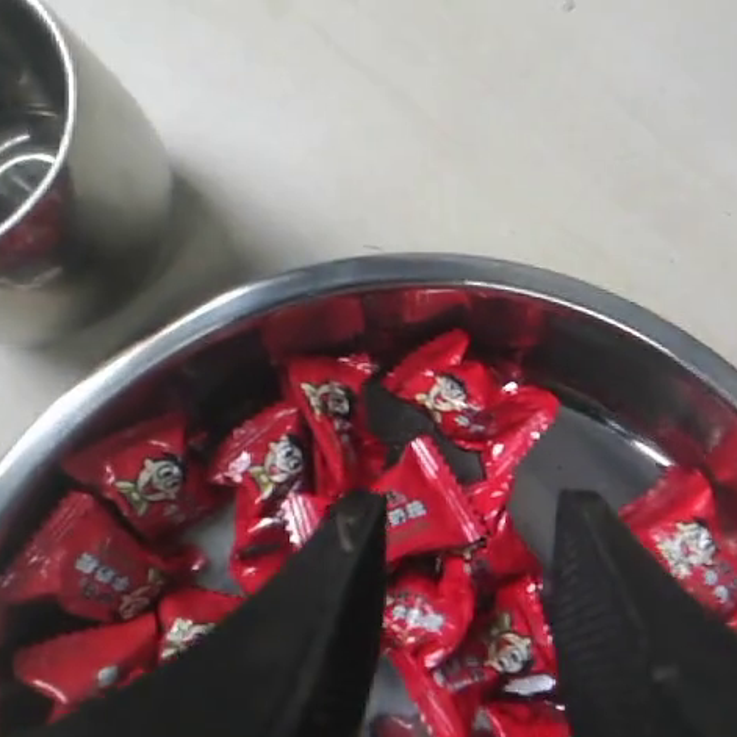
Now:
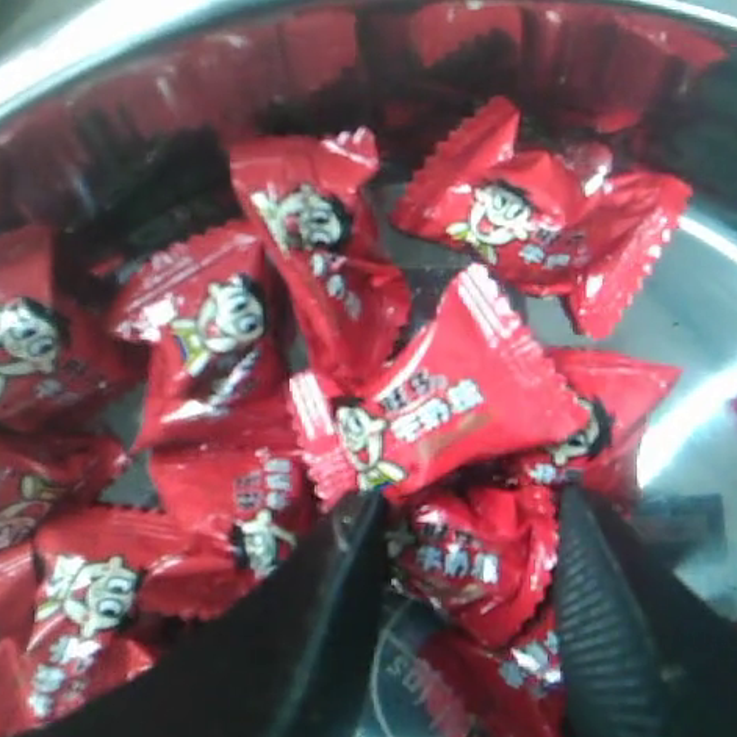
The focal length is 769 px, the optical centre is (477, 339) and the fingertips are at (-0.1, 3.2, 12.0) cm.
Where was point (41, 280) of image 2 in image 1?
[177, 444]
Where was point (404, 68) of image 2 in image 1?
[391, 318]
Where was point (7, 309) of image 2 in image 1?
[156, 460]
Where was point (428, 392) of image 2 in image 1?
[395, 504]
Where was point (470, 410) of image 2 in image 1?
[418, 517]
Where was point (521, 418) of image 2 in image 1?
[448, 524]
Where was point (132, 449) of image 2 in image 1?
[208, 555]
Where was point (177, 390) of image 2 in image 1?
[256, 510]
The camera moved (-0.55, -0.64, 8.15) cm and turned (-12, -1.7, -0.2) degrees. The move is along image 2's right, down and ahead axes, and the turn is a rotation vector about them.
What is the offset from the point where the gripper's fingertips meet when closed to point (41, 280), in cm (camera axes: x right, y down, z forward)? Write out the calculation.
Same point in image 1: (177, 444)
Lens distortion: small
With the camera's turn undone = (177, 444) rotated by (12, 1.7, 0.2) degrees = (205, 281)
Disparity in x = 205 − 41 = 164 px
Pixels from centre = 205 − 477 = -272 px
Depth = (focal length × move right − pixels from centre × move ahead) / disparity = (769 × (-0.55) − (-272) × 8.15) / 164 = (-422.95 − (-2216.8)) / 164 = 1793.85 / 164 = 10.9 cm
Right of the camera = (x − centre x) × depth / focal length = (41 − 477) × 10.9 / 769 = -6.2 cm
Down from the camera = (y − centre y) × depth / focal length = (280 − 339) × 10.9 / 769 = -0.8 cm
Offset = (right, down, depth) − fingertips = (-6.2, -0.8, 10.9) − (-0.1, 3.2, 12.0) = (-6.1, -4.0, -1.1) cm
Between the fingers? no
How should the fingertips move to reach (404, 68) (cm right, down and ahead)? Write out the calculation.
Same point in image 1: (391, 318)
Lens distortion: small
With the camera's turn undone = (391, 318) rotated by (12, 1.7, 0.2) degrees = (412, 153)
Disparity in y = 153 − 68 = 85 px
Pixels from centre = 153 − 339 = -186 px
Depth = (focal length × move down − pixels from centre × move ahead) / disparity = (769 × (-0.64) − (-186) × 8.15) / 85 = (-492.16 − (-1515.9)) / 85 = 1023.74 / 85 = 12.0 cm
Right of the camera = (x − centre x) × depth / focal length = (404 − 477) × 12.0 / 769 = -1.1 cm
Down from the camera = (y − centre y) × depth / focal length = (68 − 339) × 12.0 / 769 = -4.2 cm
Offset = (right, down, depth) − fingertips = (-1.1, -4.2, 12.0) − (-0.1, 3.2, 12.0) = (-1.0, -7.4, 0.0) cm
Between the fingers? no
